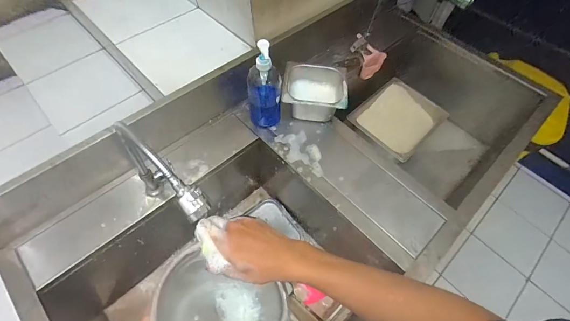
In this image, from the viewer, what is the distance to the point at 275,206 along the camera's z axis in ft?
3.53

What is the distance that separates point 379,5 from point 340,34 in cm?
16.6

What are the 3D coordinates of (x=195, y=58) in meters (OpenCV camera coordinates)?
(-0.266, -0.303, 0.906)

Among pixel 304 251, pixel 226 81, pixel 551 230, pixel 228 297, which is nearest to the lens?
pixel 304 251

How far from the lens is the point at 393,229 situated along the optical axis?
0.75 metres

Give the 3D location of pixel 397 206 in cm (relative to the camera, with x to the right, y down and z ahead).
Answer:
(28.6, 11.7, 77.3)

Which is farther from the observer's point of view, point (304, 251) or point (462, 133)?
point (462, 133)

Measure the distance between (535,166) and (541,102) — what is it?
3.903 feet

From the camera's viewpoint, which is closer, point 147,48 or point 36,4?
point 147,48

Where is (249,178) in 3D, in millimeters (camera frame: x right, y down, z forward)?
(-123, 60, 1051)

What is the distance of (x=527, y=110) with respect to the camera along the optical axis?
1.14m

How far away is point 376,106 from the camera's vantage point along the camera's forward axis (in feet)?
4.54

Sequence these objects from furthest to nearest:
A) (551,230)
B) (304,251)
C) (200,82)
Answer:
1. (551,230)
2. (200,82)
3. (304,251)

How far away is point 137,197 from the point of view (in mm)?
767

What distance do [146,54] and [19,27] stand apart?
34.10 inches

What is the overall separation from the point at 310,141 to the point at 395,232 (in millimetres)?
331

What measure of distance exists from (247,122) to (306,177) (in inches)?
9.89

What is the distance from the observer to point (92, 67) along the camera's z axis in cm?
118.1

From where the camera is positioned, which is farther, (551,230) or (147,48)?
(551,230)

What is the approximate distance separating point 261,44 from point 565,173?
2508 millimetres

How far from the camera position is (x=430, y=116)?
1328 millimetres

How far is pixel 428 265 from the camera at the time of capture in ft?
2.30

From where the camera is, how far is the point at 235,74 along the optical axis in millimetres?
885
